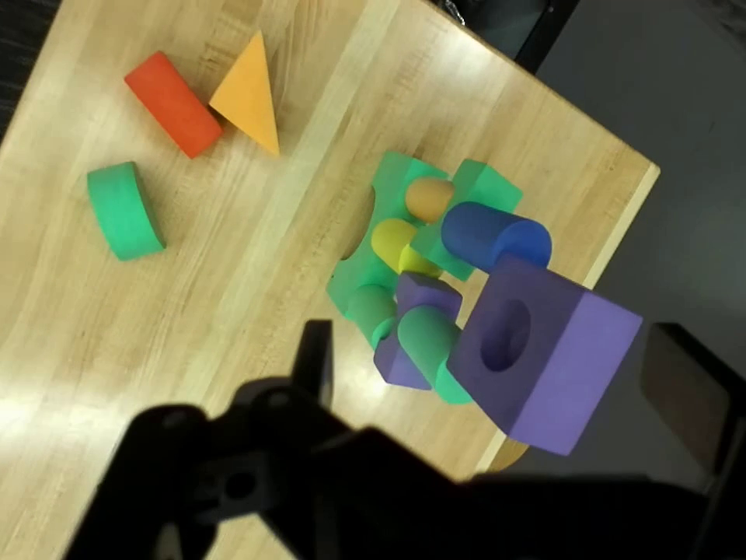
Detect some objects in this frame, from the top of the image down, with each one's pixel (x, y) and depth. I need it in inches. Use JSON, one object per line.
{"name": "red block", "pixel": [156, 82], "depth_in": 17.4}
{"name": "orange triangular block", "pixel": [244, 97], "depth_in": 18.3}
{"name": "green block", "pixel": [395, 171], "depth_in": 20.2}
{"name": "green block", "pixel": [473, 181], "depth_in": 15.2}
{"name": "orange cylinder", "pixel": [427, 199], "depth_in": 17.7}
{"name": "green half-round block", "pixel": [128, 226], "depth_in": 18.1}
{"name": "blue cylinder", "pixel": [478, 234], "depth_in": 13.2}
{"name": "green block", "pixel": [372, 308], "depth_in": 18.2}
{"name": "green block", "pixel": [427, 336], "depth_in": 14.1}
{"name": "purple block with hole", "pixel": [538, 351], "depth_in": 10.4}
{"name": "purple block with hole", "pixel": [394, 364], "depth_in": 15.9}

